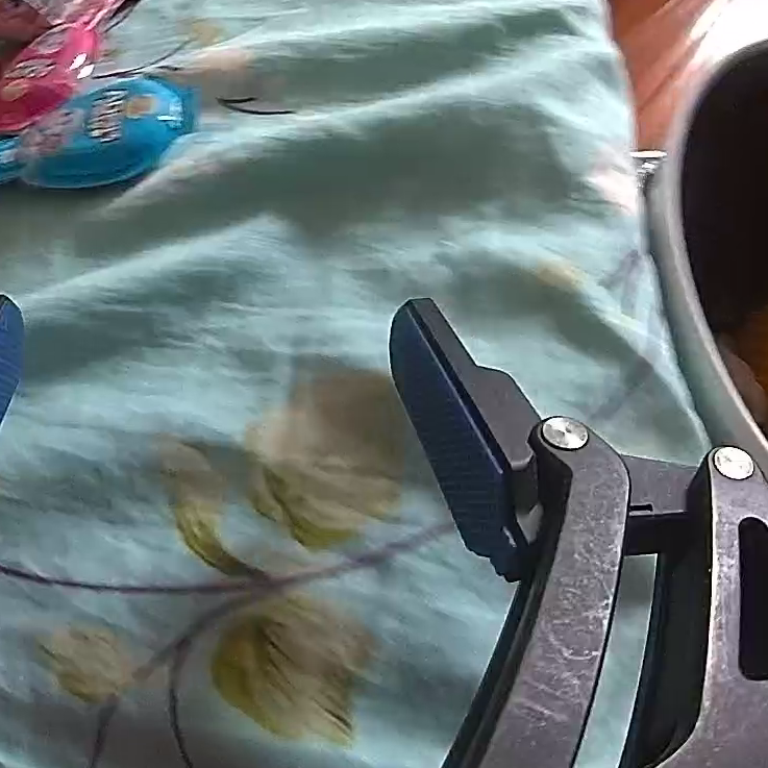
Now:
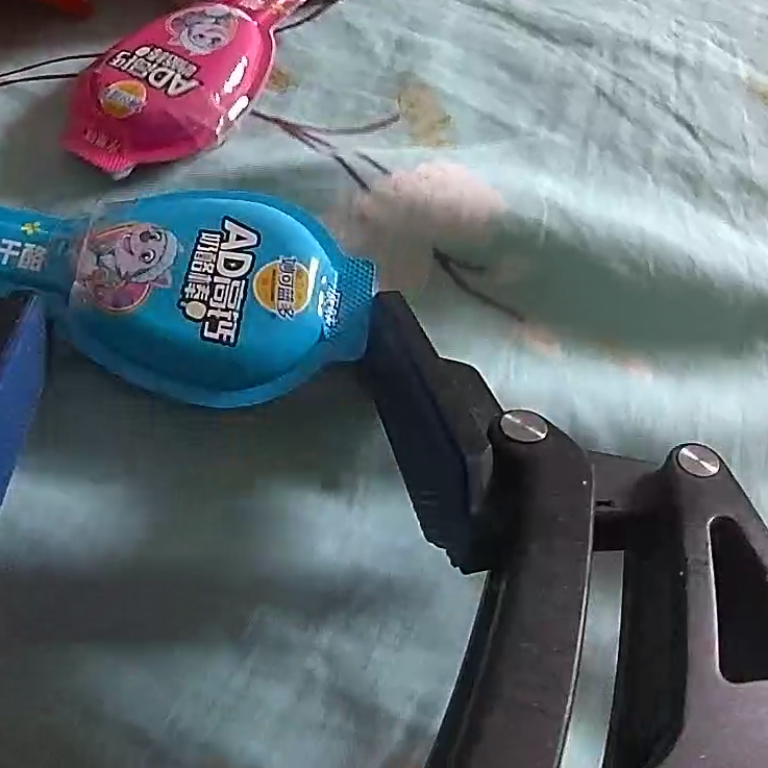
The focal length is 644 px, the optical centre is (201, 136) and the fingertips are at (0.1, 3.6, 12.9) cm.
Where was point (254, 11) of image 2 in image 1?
[85, 23]
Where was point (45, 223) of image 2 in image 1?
[8, 141]
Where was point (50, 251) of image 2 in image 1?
[16, 150]
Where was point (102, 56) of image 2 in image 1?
out of view
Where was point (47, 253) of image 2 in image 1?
[14, 151]
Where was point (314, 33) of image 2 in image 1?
[128, 23]
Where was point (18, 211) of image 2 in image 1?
out of view
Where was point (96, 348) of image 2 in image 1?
[47, 179]
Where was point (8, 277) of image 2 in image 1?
out of view
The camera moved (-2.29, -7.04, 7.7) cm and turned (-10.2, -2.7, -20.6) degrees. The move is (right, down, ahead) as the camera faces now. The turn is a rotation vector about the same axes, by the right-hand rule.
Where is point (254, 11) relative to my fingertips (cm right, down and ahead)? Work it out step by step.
In image 1: (85, 23)
Lens distortion: small
Corrected for the turn = (85, 23) rotated by (10.2, 2.7, 20.6) degrees = (181, -127)
Parallax in y = -127 - 11 = -138 px
Pixels from centre = -127 - 136 = -263 px
Depth = (focal length · move down - pixels from centre · move ahead) / parallax = (644 · (-7.04) - (-263) · 7.7) / (-138) = (-4533.76 - (-2025.1)) / (-138) = -2508.66 / (-138) = 18.2 cm
Right of the camera = (x - centre x) · depth / focal length = (254 - 201) · 18.2 / 644 = 1.5 cm
Down from the camera = (y - centre y) · depth / focal length = (11 - 136) · 18.2 / 644 = -3.5 cm
Offset = (right, down, depth) - fingertips = (1.5, -3.5, 18.2) - (0.1, 3.6, 12.9) = (1.4, -7.1, 5.3) cm
Would the fingertips close on that exact spot? no
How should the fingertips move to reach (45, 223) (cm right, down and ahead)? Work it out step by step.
In image 1: (8, 141)
Lens distortion: small
Corrected for the turn = (8, 141) rotated by (10.2, 2.7, 20.6) degrees = (67, -36)
Parallax in y = -36 - 223 = -259 px
Pixels from centre = -36 - 136 = -172 px
Depth = (focal length · move down - pixels from centre · move ahead) / parallax = (644 · (-7.04) - (-172) · 7.7) / (-259) = (-4533.76 - (-1324.4)) / (-259) = -3209.36 / (-259) = 12.4 cm
Right of the camera = (x - centre x) · depth / focal length = (45 - 201) · 12.4 / 644 = -3.0 cm
Down from the camera = (y - centre y) · depth / focal length = (223 - 136) · 12.4 / 644 = 1.7 cm
Offset = (right, down, depth) - fingertips = (-3.0, 1.7, 12.4) - (0.1, 3.6, 12.9) = (-3.1, -1.9, -0.5) cm
Would the fingertips close on that exact spot? no
